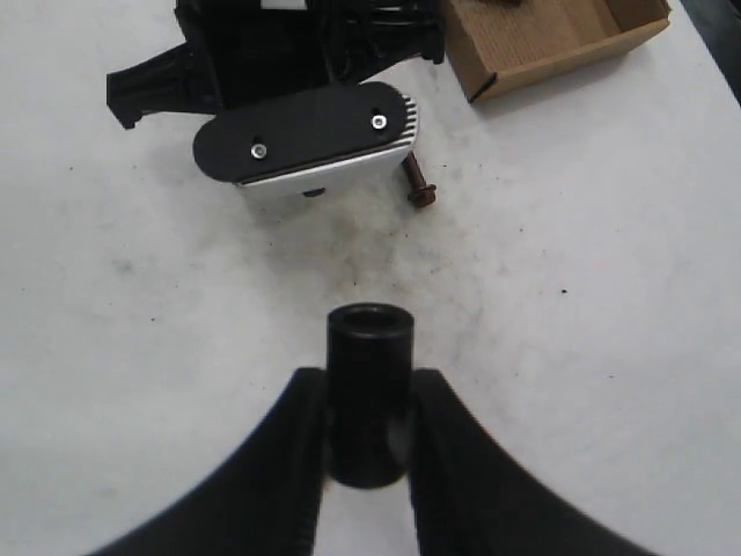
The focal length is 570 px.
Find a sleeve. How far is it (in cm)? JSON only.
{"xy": [368, 349], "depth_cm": 10.4}
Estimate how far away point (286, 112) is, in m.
0.193
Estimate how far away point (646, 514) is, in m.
0.366
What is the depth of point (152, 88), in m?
0.256
